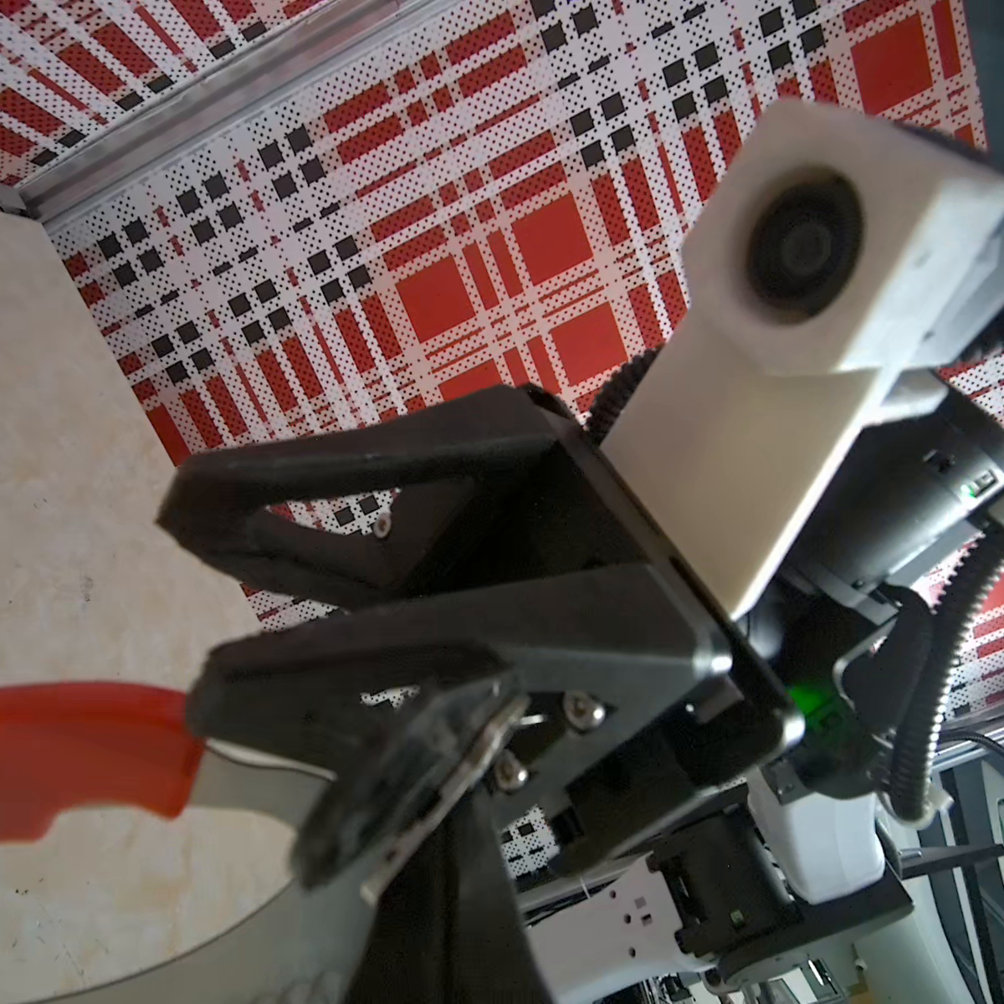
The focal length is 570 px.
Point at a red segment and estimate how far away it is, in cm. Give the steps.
Location: (888, 57)
Edge pixels: (857, 73), (927, 57)
Apparent size = sqrt((927 - 857)^2 + (73 - 57)^2) = 72 px
Actual size ≈ 7.0 cm
Depth = focal length * actual size / apparent size = 570 * 7.0 / 72 = 55.4 cm
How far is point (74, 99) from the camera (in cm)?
50.5
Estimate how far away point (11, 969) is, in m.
0.291
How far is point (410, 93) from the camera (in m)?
0.584
